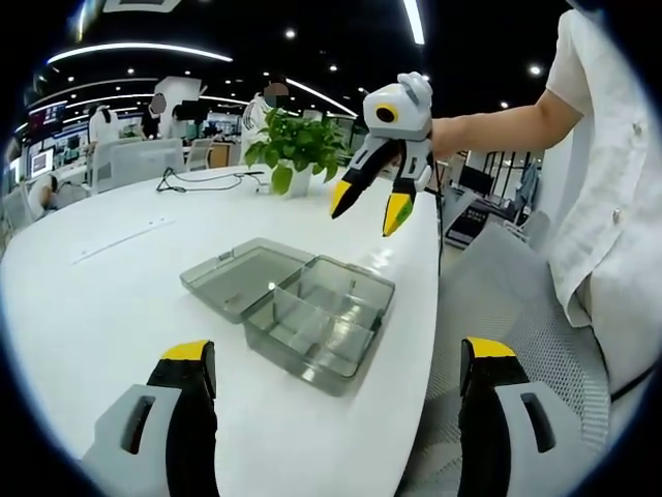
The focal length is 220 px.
closer to viewer the box at [295, 307] vs pixel [280, 375] = pixel [280, 375]
closer to viewer pixel [185, 199] vs pixel [495, 318] = pixel [495, 318]
closer to viewer pixel [174, 322] vs pixel [511, 264] = pixel [174, 322]
closer to viewer pixel [513, 282] vs pixel [281, 227] = pixel [513, 282]
